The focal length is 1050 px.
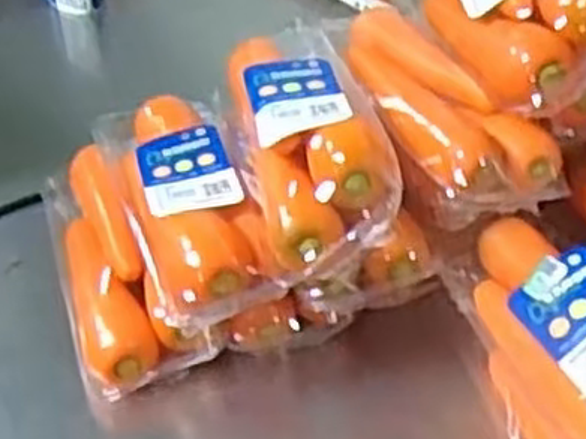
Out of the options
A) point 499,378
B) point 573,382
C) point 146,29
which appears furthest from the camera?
point 146,29

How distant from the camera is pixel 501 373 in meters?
0.64

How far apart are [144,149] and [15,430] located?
0.21 metres

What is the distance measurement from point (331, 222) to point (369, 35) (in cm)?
22.5

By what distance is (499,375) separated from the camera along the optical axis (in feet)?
2.11

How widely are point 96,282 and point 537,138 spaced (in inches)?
12.05

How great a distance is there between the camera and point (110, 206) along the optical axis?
74.2cm

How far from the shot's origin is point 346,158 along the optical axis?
0.61 meters

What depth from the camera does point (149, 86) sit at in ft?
3.39

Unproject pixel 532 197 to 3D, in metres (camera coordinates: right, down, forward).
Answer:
(0.151, -0.014, 0.660)

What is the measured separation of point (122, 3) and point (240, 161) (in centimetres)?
45.7

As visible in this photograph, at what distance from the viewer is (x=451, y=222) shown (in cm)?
67.1

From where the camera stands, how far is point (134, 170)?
72.5 centimetres

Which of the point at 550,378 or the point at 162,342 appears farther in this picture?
the point at 162,342

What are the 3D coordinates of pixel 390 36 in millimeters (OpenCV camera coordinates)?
(72, -136, 776)

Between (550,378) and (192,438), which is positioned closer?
(550,378)

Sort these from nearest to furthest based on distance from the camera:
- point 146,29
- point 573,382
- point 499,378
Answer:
point 573,382 → point 499,378 → point 146,29

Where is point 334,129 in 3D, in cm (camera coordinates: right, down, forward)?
(2.5, -5.4, 62.4)

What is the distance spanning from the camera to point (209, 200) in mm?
679

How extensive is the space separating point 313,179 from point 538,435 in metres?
0.20

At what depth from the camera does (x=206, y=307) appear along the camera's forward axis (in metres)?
0.64

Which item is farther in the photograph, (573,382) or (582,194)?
(582,194)
